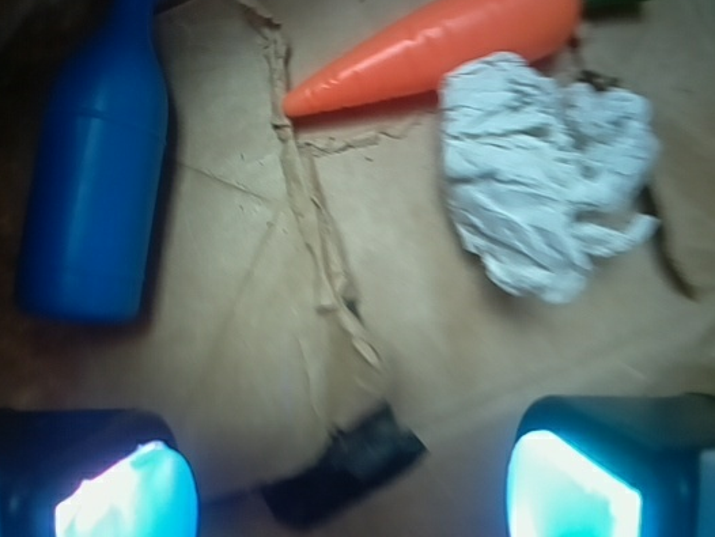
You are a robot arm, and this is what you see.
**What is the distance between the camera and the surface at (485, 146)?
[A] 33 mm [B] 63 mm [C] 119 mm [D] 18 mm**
C

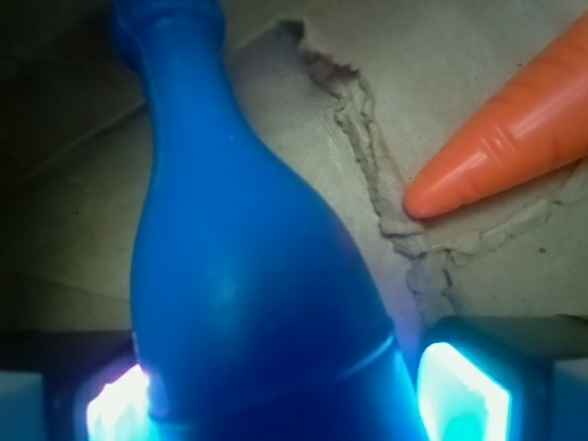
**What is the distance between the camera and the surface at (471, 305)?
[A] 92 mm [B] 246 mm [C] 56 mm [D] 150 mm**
A

